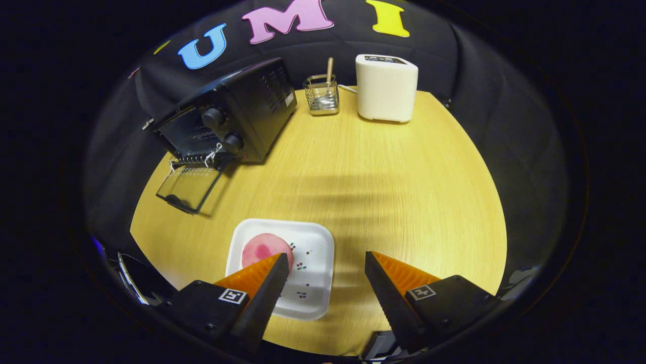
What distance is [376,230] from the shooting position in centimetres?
20.7

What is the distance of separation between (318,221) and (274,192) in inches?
3.79

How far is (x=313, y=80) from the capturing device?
0.383 metres

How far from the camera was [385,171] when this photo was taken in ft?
0.840

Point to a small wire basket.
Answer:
[322, 94]

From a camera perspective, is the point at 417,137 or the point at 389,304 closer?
the point at 389,304

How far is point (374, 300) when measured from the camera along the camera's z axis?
15.3cm

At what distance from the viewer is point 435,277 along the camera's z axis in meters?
0.079

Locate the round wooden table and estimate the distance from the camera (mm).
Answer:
(383, 192), 236 mm

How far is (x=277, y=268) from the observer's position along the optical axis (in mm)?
114

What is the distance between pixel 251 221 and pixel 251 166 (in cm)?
14.3

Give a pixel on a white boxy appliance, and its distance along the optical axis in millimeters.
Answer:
[386,87], 239 millimeters

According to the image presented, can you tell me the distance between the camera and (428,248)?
0.581 feet

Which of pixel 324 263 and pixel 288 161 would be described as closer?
pixel 324 263

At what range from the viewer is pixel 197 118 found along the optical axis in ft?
1.186

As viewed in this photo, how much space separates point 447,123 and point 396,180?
272 millimetres

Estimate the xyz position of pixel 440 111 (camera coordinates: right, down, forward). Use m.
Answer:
(0.321, -0.248, 0.336)

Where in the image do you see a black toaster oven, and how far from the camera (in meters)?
(237, 114), 0.199 meters

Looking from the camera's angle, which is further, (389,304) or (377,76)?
(377,76)

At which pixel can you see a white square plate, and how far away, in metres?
(313, 258), 0.197 metres

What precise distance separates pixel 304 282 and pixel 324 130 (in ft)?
1.067

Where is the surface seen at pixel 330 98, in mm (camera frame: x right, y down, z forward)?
(9, -250, 345)
